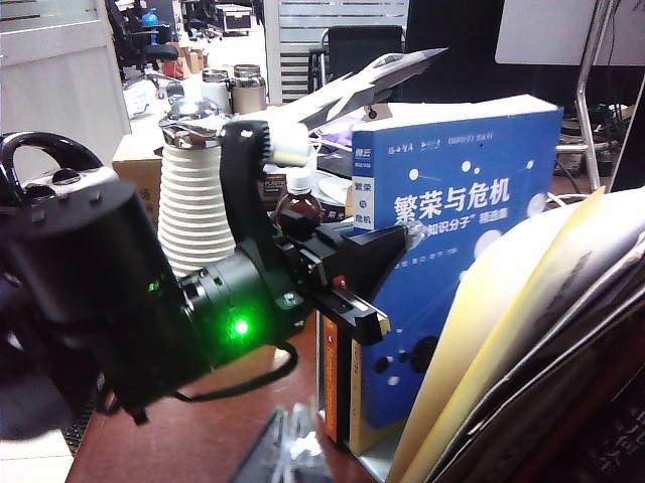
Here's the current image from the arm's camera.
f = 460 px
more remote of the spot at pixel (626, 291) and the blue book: The blue book
